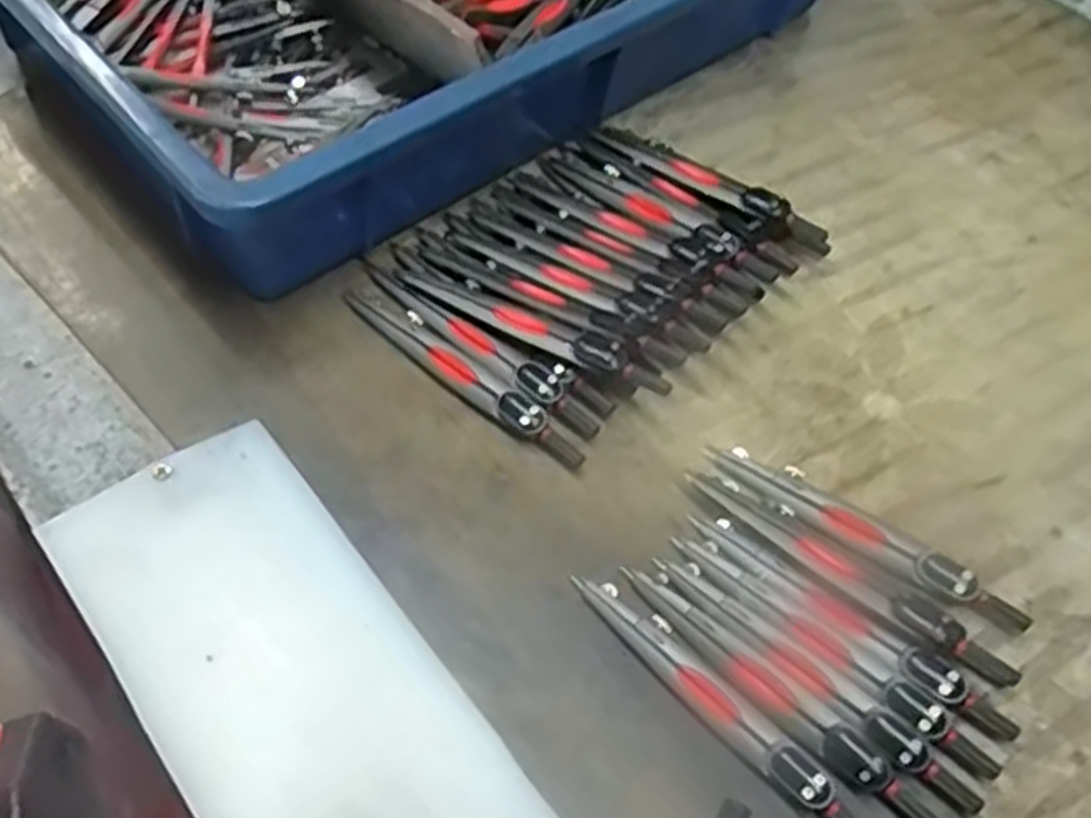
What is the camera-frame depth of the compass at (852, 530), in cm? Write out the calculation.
Opposite edges: (717, 454), (1030, 628)
True size across the view: about 14.1 cm
Size in pixels = sqrt((1030 - 717)^2 + (628 - 454)^2) = 358 px
Focal length: about 970 px
Depth = focal length * true size / size in pixels = 970 * 14.1 / 358 = 38.2 cm
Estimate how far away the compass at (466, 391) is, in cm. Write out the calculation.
Opposite edges: (346, 300), (584, 462)
True size across the view: about 12.2 cm
Size in pixels = sqrt((584 - 346)^2 + (462 - 300)^2) = 288 px
Depth = focal length * true size / size in pixels = 970 * 12.2 / 288 = 41.1 cm
